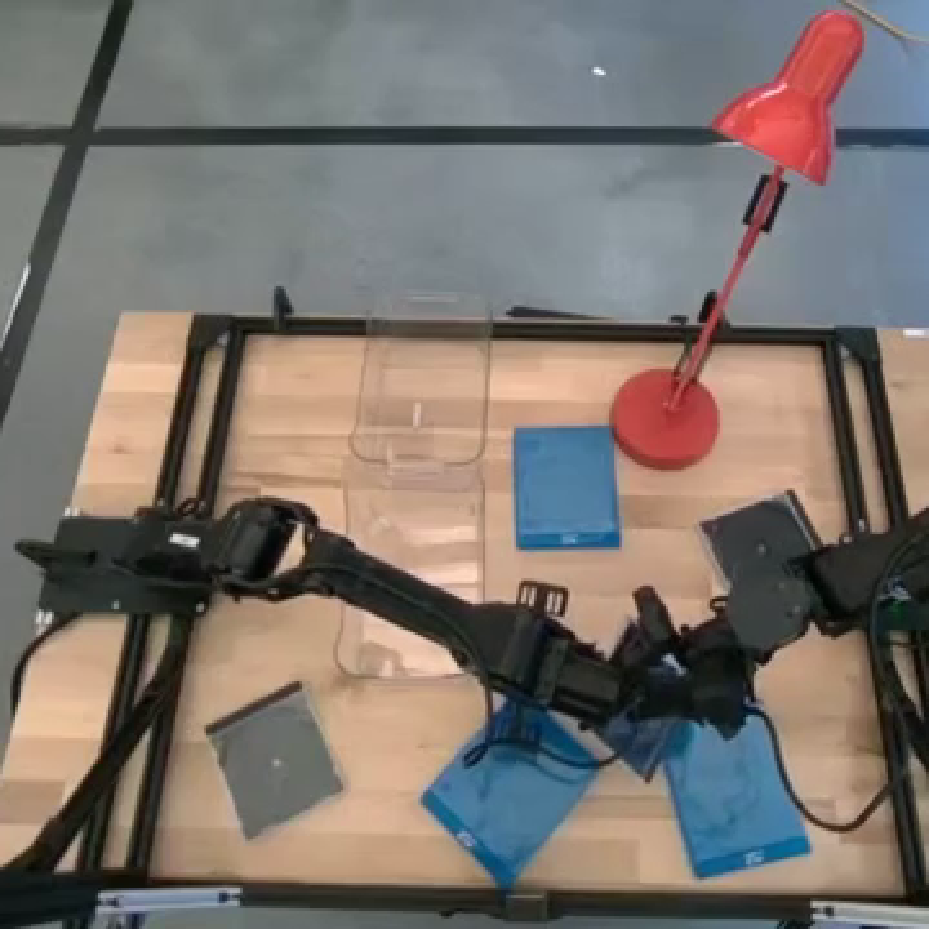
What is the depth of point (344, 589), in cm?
69.4
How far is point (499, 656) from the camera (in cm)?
72.1
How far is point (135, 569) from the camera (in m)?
0.90
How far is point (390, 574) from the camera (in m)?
0.71
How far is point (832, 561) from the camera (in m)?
0.79
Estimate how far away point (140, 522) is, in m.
0.92
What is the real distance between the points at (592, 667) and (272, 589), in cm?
30.7
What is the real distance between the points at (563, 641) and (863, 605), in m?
0.28
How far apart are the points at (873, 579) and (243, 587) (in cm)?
56.9
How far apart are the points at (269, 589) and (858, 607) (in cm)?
53.6
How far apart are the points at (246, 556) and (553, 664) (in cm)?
29.5
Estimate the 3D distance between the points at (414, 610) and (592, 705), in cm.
19.6
